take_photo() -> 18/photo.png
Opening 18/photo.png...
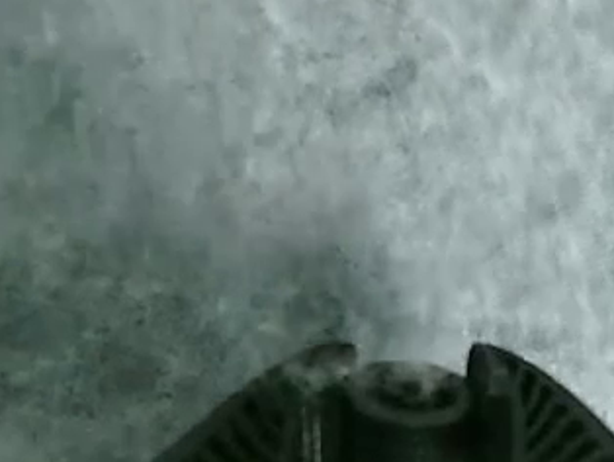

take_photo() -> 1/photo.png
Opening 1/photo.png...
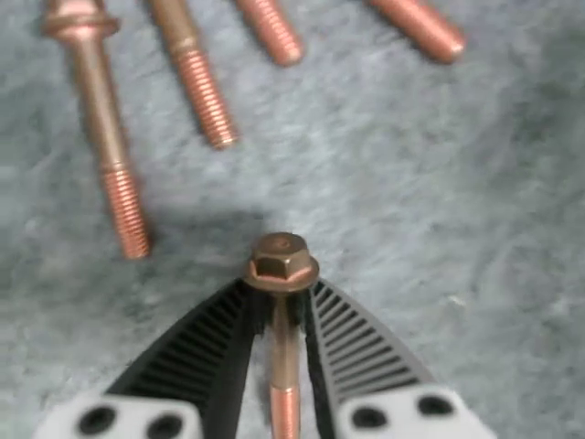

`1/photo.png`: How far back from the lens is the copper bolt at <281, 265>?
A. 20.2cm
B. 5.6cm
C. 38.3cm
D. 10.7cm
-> D
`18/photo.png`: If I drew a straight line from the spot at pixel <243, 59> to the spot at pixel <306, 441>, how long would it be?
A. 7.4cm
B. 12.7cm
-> A
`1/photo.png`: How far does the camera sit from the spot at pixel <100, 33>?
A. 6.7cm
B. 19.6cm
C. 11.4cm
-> C
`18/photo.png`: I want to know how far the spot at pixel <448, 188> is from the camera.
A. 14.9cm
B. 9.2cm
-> A
